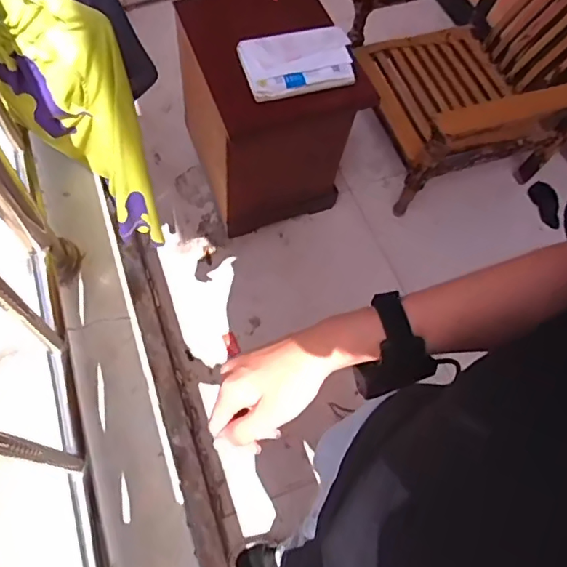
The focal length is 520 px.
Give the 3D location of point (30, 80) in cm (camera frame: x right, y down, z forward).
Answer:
(-34.0, -27.3, 63.8)

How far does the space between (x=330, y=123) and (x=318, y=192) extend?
1.093ft

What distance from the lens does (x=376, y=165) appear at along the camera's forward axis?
6.358ft

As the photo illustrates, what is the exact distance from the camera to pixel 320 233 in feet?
5.72

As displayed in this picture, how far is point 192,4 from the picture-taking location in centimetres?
128.4

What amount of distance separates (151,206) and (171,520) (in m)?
0.47

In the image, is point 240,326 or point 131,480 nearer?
point 131,480

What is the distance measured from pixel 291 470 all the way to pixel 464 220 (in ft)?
3.37

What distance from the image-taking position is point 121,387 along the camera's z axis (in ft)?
2.44

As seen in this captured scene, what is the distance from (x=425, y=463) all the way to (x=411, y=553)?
0.06 meters

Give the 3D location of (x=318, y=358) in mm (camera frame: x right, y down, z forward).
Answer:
(27, 60, 444)

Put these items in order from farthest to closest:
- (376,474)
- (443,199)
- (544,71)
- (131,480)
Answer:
1. (443,199)
2. (544,71)
3. (131,480)
4. (376,474)

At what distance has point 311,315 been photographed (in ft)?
5.53

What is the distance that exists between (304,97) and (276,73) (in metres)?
0.09

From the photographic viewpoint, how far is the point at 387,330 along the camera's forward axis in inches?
17.57

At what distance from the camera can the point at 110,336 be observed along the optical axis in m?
0.77

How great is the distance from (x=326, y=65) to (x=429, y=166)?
0.46m

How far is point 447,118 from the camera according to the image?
140.6 cm

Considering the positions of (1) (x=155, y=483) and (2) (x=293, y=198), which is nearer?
(1) (x=155, y=483)

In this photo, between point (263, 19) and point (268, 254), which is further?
point (268, 254)

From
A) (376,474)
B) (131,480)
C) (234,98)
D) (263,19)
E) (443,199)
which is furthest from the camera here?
(443,199)

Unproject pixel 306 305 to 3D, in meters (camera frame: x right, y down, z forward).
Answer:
(0.068, 0.065, 1.693)

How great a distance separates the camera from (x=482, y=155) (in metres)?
1.60
